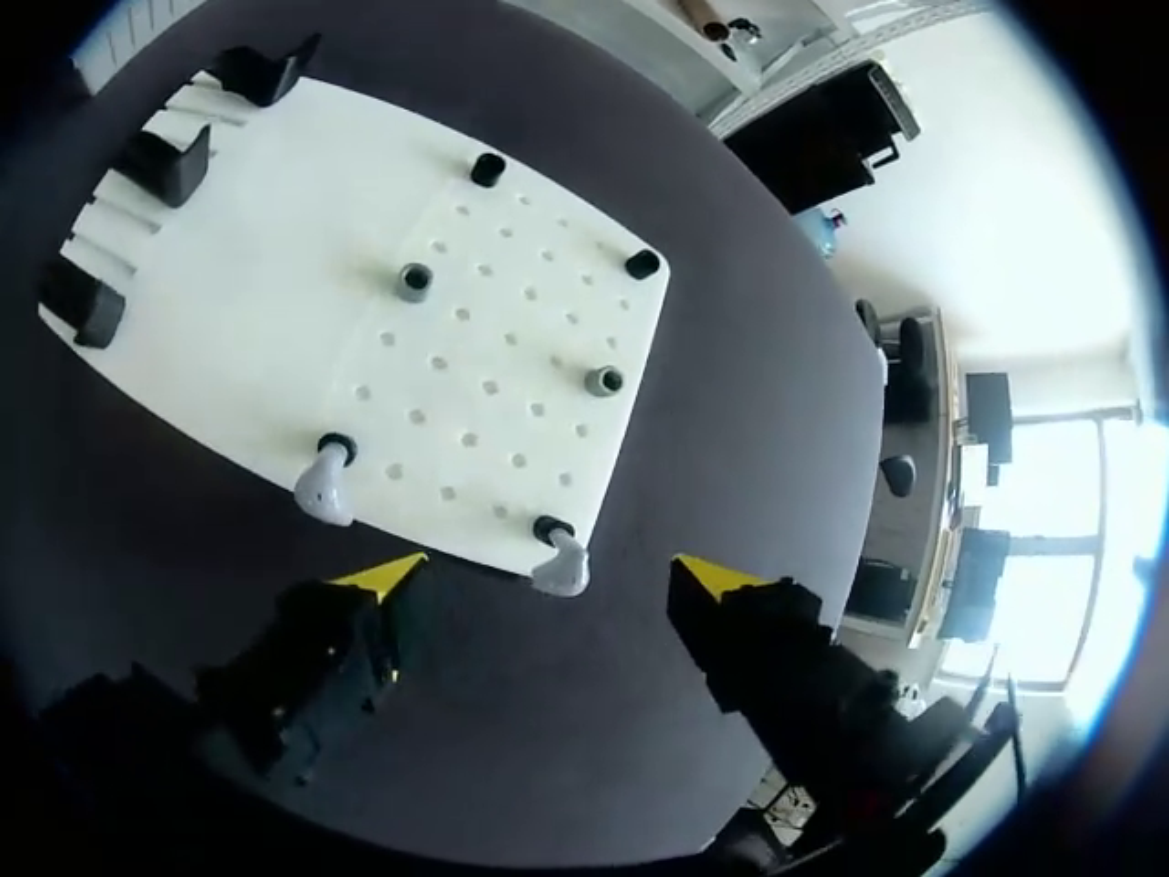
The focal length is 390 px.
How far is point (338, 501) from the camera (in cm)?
8.4
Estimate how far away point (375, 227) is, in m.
0.117
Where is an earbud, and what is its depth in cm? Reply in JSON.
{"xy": [559, 569], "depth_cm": 11.0}
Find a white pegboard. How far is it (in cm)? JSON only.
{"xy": [274, 201], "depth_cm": 9.8}
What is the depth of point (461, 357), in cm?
13.2
